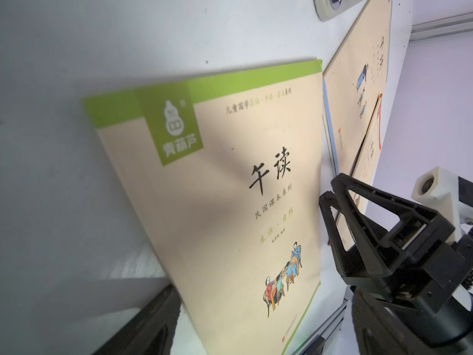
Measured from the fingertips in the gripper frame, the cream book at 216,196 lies 0.02 m left, 0.04 m up and 0.03 m forward.
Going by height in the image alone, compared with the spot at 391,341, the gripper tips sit higher.
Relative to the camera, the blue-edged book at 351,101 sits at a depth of 0.24 m.
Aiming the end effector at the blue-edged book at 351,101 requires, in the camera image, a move up.
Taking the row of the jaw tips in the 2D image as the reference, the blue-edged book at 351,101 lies above it.
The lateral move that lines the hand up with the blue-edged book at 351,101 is 0.11 m right.
